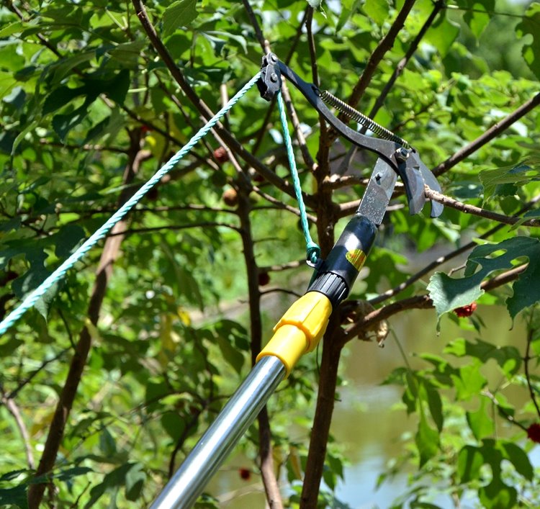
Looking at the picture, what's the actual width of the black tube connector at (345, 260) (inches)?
1.2 in
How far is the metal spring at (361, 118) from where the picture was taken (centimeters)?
116.2 cm
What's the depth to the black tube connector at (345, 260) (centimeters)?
106.1 cm
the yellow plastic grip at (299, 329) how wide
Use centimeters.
3.7 cm
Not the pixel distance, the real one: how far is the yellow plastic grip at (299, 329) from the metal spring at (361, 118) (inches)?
11.1 in
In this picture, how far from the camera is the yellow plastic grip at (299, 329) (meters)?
0.970 m
